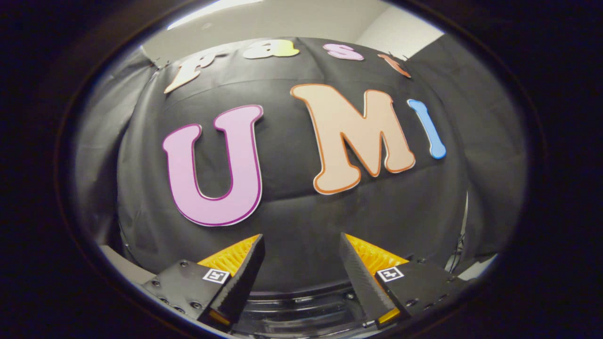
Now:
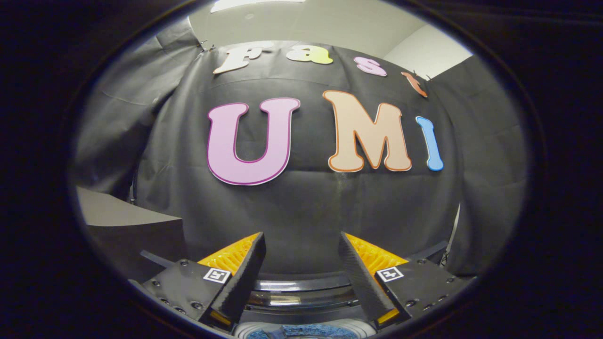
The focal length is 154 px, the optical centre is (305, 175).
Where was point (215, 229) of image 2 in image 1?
hidden
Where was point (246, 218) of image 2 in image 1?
hidden
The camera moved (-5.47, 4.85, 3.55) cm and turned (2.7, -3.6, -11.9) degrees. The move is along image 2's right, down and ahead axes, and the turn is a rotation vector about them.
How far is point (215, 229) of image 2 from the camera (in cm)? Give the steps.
Same point in image 1: hidden, so can't triangulate
Estimated depth ≈ 35.5 cm
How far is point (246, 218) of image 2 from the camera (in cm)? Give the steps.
Same point in image 1: hidden, so can't triangulate
Estimated depth ≈ 37.0 cm
